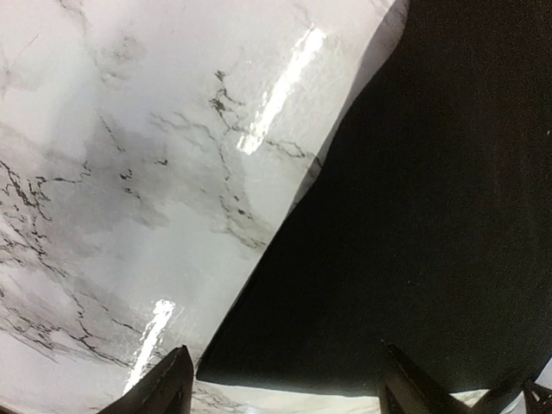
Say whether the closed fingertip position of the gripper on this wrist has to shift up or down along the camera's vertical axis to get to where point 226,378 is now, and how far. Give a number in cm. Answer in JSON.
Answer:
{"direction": "down", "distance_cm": 3.1}

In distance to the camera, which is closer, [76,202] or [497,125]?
[76,202]

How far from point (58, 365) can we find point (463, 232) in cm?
23.1

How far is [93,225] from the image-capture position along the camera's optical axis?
9.1cm

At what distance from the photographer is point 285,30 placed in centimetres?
8.9

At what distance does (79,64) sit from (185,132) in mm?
46

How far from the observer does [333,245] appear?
0.397 feet

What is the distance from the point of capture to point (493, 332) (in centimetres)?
20.9

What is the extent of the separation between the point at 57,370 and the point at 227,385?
0.300 feet

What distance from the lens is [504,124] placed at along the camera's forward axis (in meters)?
0.13

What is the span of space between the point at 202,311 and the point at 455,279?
0.489 feet

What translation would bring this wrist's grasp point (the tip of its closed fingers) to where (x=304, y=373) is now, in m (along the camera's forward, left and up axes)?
(0.051, -0.012, -0.035)

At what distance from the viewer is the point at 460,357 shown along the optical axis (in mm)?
200

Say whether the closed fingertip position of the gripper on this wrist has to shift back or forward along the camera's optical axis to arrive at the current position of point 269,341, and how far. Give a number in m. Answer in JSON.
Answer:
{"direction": "forward", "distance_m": 0.035}

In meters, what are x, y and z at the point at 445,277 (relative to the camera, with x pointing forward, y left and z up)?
(0.153, -0.098, -0.039)

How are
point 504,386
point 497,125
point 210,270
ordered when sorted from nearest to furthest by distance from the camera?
point 210,270, point 497,125, point 504,386

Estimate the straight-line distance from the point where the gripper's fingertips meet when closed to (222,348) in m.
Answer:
0.04

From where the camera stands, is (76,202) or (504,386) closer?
(76,202)

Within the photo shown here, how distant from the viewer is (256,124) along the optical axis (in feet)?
0.32

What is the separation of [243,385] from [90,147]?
0.13m

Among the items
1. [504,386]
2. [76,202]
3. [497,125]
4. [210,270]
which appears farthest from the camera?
[504,386]

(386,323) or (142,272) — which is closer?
(142,272)

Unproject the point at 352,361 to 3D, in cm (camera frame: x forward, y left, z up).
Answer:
(15.2, -4.1, -8.7)

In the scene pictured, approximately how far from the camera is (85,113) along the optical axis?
0.08m

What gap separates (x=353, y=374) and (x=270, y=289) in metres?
0.09

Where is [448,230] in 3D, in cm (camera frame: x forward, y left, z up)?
(14.1, -9.1, -1.0)

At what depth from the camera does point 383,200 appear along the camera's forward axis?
12.1 cm
